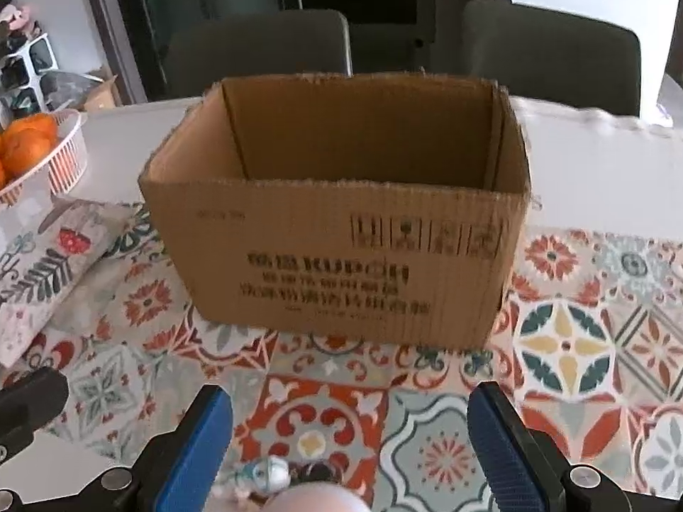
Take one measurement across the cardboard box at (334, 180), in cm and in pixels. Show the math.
True span ≈ 20.3 cm
Edges: (318, 333), (346, 77)
Span in pixels = √((346 − 318)² + (333 − 77)²) = 258 px
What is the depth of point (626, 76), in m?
0.639
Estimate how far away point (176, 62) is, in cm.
71.4
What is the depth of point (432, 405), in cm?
29.6
